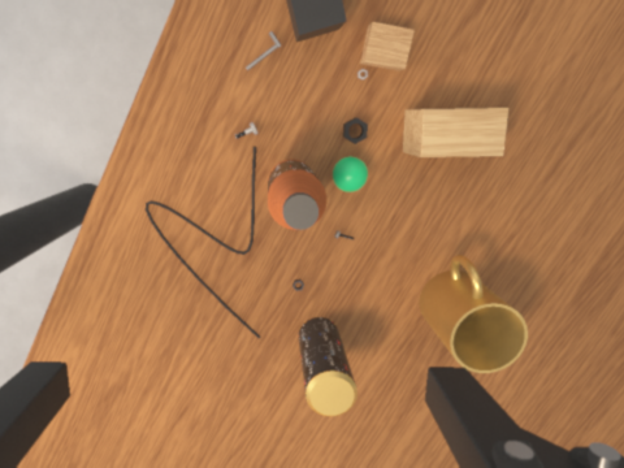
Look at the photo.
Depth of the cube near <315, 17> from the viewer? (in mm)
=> 448 millimeters
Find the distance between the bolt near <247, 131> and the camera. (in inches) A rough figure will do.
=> 20 inches
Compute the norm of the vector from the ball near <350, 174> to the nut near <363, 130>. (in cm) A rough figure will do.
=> 6 centimeters
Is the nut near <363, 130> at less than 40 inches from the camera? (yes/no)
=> yes
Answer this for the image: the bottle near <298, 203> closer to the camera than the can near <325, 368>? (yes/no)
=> yes
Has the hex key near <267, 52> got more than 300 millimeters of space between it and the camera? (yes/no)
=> yes
